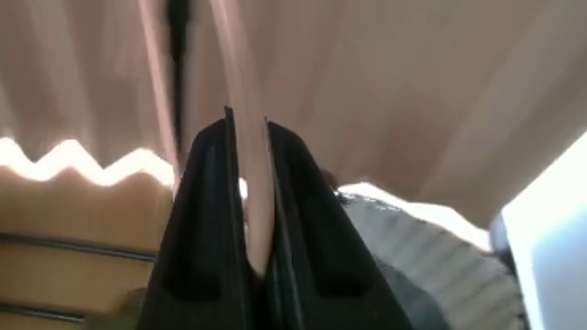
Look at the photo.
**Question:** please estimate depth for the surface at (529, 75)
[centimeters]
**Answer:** 88.7 centimeters

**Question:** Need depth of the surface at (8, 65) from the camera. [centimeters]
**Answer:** 88.9 centimeters

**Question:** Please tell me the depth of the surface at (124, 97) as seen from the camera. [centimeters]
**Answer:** 101.5 centimeters

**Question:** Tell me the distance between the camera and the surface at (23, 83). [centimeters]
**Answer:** 93.2 centimeters

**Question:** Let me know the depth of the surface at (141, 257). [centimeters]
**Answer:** 105.6 centimeters

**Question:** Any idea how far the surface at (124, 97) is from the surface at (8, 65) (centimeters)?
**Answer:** 22.9 centimeters

